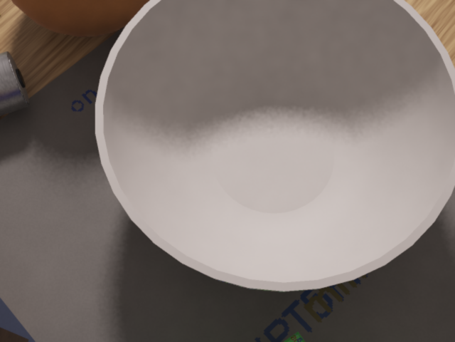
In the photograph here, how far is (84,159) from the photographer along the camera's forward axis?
29.9 cm

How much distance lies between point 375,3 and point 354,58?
1.11 inches

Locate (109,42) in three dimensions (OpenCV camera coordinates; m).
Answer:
(-0.057, -0.062, 0.321)

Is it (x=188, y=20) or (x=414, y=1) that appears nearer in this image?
(x=188, y=20)

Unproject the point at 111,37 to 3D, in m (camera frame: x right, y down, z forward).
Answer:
(-0.057, -0.065, 0.322)

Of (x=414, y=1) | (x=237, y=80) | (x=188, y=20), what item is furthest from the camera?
(x=414, y=1)

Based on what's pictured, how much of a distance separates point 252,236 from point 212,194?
0.026 metres

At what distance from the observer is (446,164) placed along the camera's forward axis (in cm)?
24.8

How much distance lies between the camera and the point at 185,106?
29.7 centimetres

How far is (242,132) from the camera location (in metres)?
0.299

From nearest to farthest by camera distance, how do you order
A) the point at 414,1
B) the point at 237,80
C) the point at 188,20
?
the point at 188,20
the point at 237,80
the point at 414,1

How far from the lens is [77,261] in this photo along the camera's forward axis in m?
0.282

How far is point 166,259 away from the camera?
0.282m

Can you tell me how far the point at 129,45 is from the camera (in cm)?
26.5

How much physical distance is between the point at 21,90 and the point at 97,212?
0.063m

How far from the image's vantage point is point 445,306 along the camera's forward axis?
10.80 inches

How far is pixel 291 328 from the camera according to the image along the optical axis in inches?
10.69

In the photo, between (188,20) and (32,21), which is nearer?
(188,20)

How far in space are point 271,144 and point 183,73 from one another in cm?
5.0

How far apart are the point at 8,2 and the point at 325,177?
180 mm

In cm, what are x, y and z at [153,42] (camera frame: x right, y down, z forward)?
(-3.1, -5.4, 27.8)

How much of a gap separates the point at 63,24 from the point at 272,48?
93 millimetres

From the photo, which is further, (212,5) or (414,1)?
(414,1)
